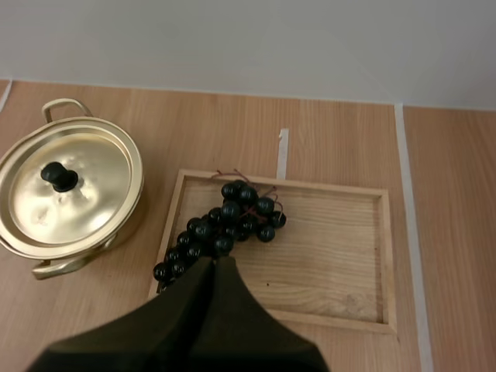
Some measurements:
The distance from the camera to the tray is 34.3 cm.
The knob at (63, 178) has a width of 2.1 cm.
